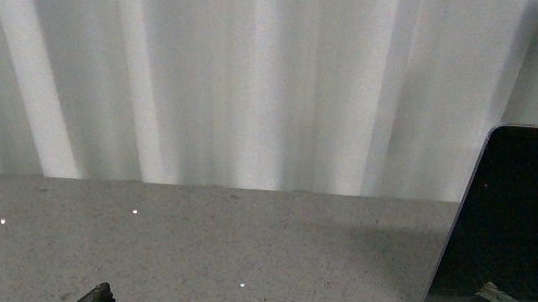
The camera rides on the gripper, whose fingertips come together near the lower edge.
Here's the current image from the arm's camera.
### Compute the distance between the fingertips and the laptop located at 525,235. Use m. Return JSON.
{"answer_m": 0.342}

